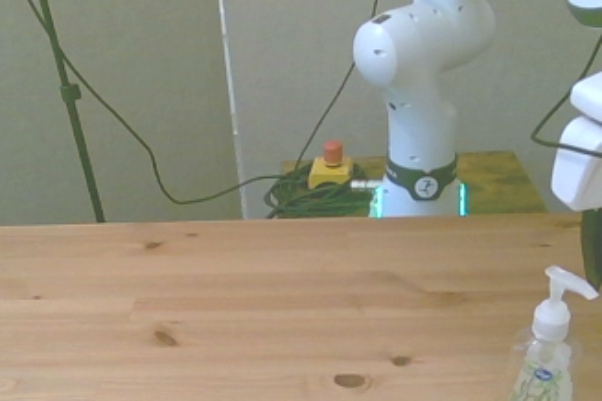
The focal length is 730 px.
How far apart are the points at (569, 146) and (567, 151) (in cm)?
0.5
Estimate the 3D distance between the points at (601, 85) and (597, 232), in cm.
13.5
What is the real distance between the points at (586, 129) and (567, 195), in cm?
5.8
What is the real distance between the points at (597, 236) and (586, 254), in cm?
3.4
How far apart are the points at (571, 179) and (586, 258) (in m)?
0.111
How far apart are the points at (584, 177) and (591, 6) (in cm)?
14.9
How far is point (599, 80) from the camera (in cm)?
61.8
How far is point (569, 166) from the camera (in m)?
0.623
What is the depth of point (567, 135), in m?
0.626
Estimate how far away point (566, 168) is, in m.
0.628
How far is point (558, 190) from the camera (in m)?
0.642
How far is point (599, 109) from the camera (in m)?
0.592
